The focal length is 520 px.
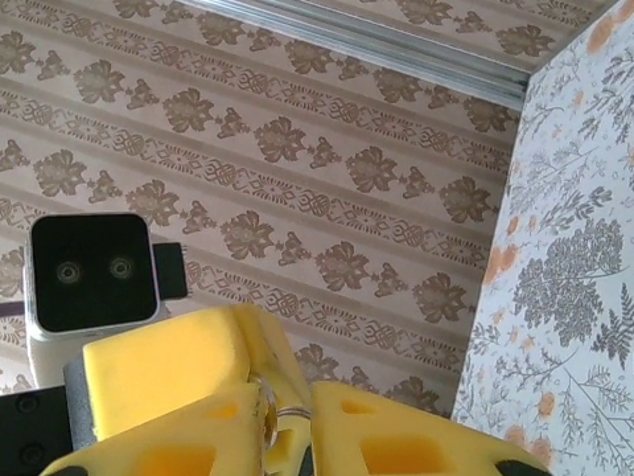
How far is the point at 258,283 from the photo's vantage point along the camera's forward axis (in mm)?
688

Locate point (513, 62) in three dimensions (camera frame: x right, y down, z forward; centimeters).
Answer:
(27.3, -24.5, 72.4)

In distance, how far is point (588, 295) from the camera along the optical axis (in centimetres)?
41.8

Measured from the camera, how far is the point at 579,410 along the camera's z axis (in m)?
0.388

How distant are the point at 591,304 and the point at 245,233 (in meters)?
0.423

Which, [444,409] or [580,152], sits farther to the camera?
[444,409]

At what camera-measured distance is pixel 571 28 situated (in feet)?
2.060

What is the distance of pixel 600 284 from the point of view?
1.333 ft

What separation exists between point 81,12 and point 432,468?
0.819 m

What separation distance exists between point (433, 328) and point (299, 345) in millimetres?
180

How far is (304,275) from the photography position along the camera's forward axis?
0.696 metres

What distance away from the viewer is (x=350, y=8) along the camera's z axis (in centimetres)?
70.8

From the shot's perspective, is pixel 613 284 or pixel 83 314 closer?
pixel 83 314

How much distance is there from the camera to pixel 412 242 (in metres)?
0.717

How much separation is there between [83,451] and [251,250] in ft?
2.060

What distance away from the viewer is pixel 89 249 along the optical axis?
0.588 ft

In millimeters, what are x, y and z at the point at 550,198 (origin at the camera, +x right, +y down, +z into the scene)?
(231, -39, 527)

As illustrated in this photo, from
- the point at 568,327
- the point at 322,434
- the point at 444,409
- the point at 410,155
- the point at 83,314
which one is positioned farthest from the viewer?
the point at 410,155

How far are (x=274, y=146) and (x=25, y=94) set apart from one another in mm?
359

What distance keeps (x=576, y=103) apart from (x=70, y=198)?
2.033 feet

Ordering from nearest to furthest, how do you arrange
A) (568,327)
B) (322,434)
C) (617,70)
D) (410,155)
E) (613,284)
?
(322,434) → (613,284) → (568,327) → (617,70) → (410,155)

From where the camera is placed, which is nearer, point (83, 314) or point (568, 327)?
point (83, 314)

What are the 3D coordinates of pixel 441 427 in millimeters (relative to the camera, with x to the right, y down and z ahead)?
(17, 26, 74)
